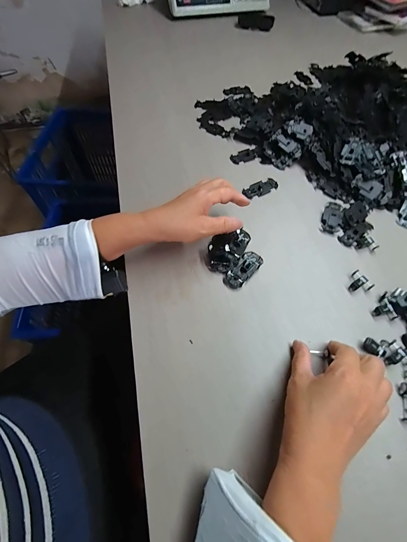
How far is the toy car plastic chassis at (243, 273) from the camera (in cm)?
37.5
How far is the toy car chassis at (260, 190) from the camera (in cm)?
46.6
